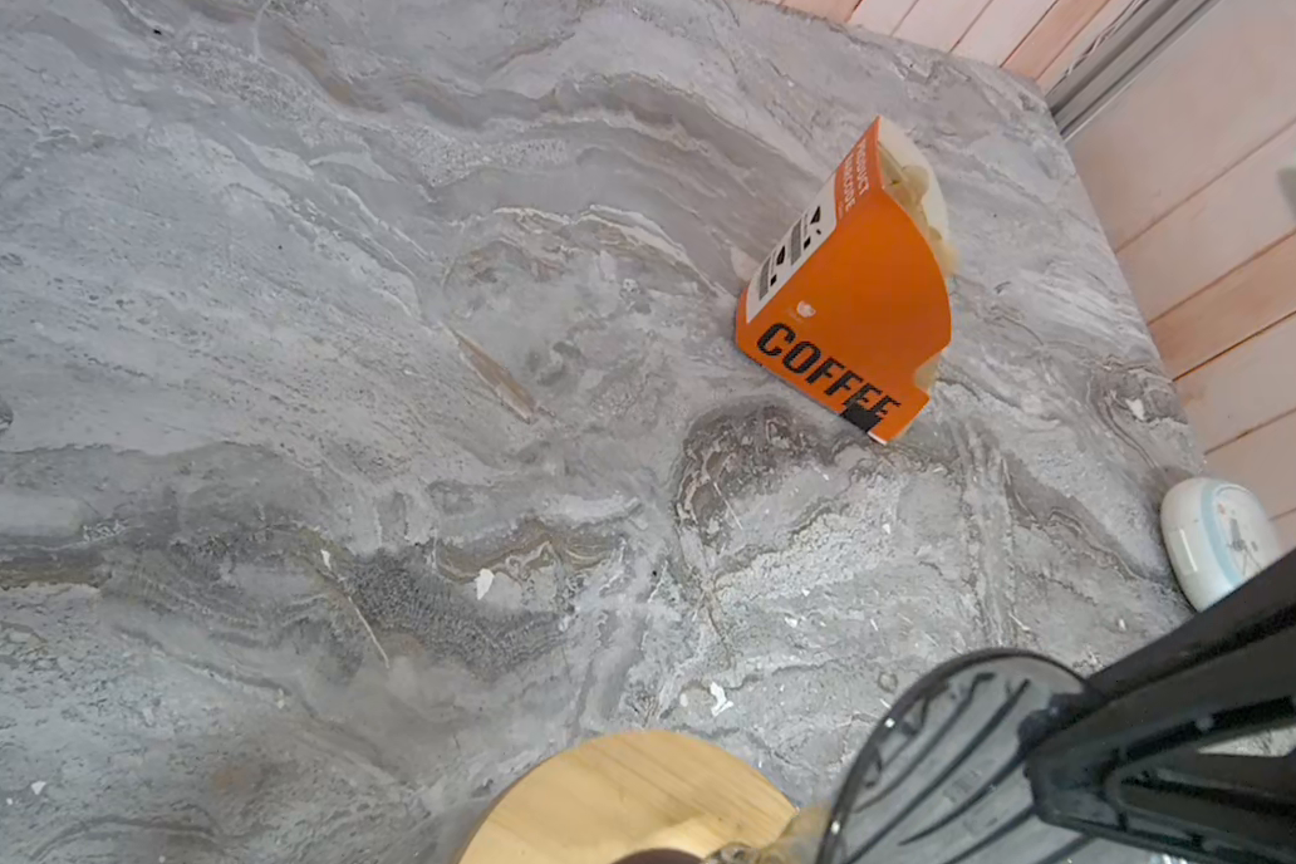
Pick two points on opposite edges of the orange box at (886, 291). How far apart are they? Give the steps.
True size ≈ 9.7 cm
Edges: (797, 221), (949, 341)
Size in the image = √((949 − 797)² + (341 − 221)²) = 194 px
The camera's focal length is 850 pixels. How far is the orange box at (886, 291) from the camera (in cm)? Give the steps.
Depth = focal length × true size ÷ size in the image = 850 × 9.7 ÷ 194 = 42.5 cm
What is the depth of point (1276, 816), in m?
0.168
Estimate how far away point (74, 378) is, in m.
0.308
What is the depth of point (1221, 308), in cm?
72.8
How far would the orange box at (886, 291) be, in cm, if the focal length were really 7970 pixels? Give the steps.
Depth = focal length × true size ÷ size in the image = 7970 × 9.7 ÷ 194 = 398.5 cm
